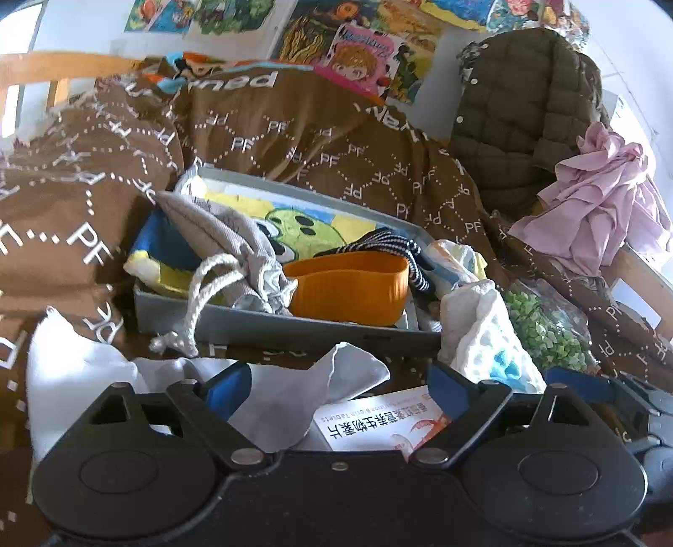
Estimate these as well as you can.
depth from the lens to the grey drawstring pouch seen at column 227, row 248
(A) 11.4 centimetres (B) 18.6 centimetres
B
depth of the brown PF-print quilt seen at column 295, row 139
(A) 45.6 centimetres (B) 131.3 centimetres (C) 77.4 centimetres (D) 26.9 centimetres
A
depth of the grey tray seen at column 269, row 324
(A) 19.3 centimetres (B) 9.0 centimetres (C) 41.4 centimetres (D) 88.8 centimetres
A
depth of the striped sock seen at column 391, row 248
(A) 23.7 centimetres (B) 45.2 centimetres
A
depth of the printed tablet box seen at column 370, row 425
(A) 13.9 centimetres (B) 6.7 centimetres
A
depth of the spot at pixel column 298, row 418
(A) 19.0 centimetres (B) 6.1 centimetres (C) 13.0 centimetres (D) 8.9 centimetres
C
